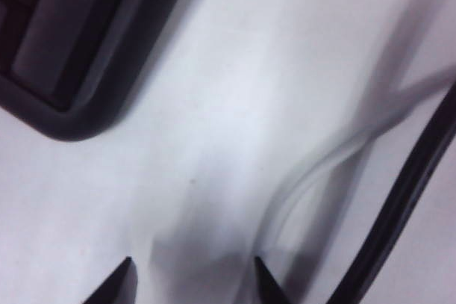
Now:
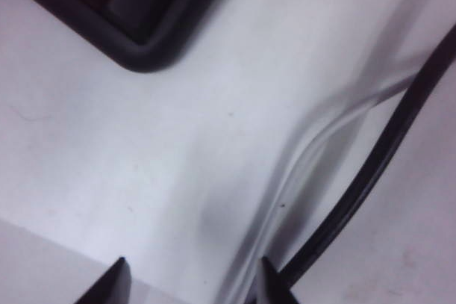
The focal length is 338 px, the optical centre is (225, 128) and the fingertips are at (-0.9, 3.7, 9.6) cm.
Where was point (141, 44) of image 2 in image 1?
[63, 110]
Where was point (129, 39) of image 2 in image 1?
[47, 106]
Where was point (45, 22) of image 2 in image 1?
out of view
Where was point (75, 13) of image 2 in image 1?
out of view
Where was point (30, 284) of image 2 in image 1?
out of view
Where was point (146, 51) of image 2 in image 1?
[70, 118]
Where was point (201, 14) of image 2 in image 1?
[138, 65]
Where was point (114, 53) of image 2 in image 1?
[36, 122]
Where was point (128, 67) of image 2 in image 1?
[55, 137]
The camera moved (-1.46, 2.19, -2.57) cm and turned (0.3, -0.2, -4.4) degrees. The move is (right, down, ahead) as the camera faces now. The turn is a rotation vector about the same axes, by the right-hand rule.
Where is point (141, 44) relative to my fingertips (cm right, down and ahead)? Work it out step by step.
In image 1: (63, 110)
Lens distortion: small
With the camera's turn undone = (63, 110) rotated by (-0.3, 0.2, 4.4) degrees = (66, 99)
Shift in x = 66 - 141 = -75 px
Pixels from centre = 66 - 225 = -159 px
Depth = (focal length * move right - pixels from centre * move ahead) / shift = (338 * (-1.46) - (-159) * (-2.57)) / (-75) = (-493.48 - 408.63) / (-75) = -902.11 / (-75) = 12.0 cm
Right of the camera = (x - centre x) * depth / focal length = (141 - 225) * 12.0 / 338 = -3.0 cm
Down from the camera = (y - centre y) * depth / focal length = (44 - 128) * 12.0 / 338 = -3.0 cm
From the fingertips = (right, down, depth) - fingertips = (-3.0, -3.0, 12.0) - (-0.9, 3.7, 9.6) = (-2.1, -6.7, 2.4) cm
Between the fingers? no
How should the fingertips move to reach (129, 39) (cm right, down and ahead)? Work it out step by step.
In image 1: (47, 106)
Lens distortion: small
With the camera's turn undone = (47, 106) rotated by (-0.3, 0.2, 4.4) degrees = (51, 94)
Shift in x = 51 - 129 = -78 px
Pixels from centre = 51 - 225 = -174 px
Depth = (focal length * move right - pixels from centre * move ahead) / shift = (338 * (-1.46) - (-174) * (-2.57)) / (-78) = (-493.48 - 447.18) / (-78) = -940.66 / (-78) = 12.1 cm
Right of the camera = (x - centre x) * depth / focal length = (129 - 225) * 12.1 / 338 = -3.4 cm
Down from the camera = (y - centre y) * depth / focal length = (39 - 128) * 12.1 / 338 = -3.2 cm
From the fingertips = (right, down, depth) - fingertips = (-3.4, -3.2, 12.1) - (-0.9, 3.7, 9.6) = (-2.5, -6.9, 2.5) cm
Between the fingers? no
